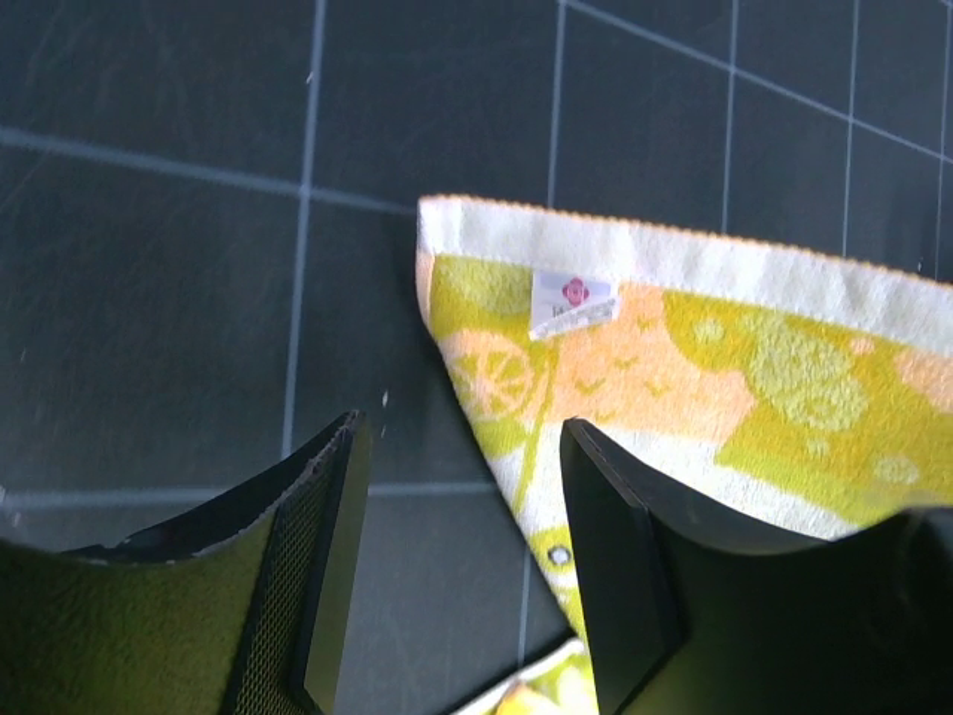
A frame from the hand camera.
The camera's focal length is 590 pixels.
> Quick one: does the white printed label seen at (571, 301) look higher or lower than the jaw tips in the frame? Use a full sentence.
In the frame, the white printed label seen at (571, 301) appears higher than the jaw tips.
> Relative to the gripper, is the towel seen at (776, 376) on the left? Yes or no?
No
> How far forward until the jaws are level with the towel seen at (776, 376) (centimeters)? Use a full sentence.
The along-axis distance from the fingertips to the towel seen at (776, 376) works out to 4.6 cm.
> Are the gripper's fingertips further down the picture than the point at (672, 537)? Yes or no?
No.
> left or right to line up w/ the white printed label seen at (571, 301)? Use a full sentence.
With the gripper as reference, the white printed label seen at (571, 301) sits to the right.
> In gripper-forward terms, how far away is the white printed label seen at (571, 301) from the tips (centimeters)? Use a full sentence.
The gripper's remaining advance to be level with the white printed label seen at (571, 301) is 6.6 cm.
